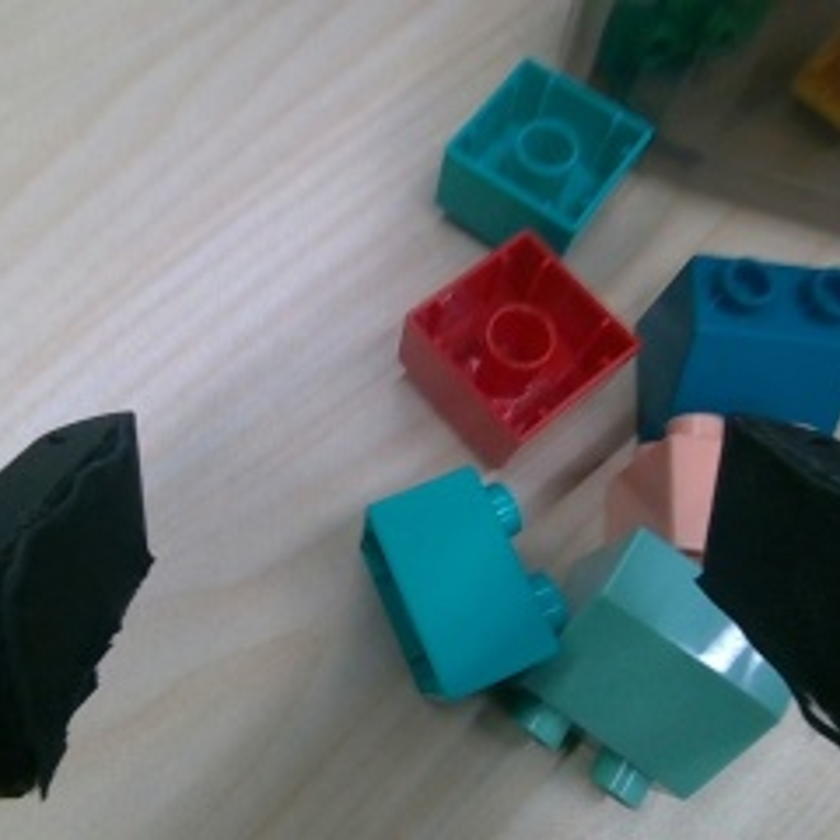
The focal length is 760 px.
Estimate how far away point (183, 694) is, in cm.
14.0
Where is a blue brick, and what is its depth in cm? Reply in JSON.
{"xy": [540, 152], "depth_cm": 16.2}
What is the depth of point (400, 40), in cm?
19.2
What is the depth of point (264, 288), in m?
0.167
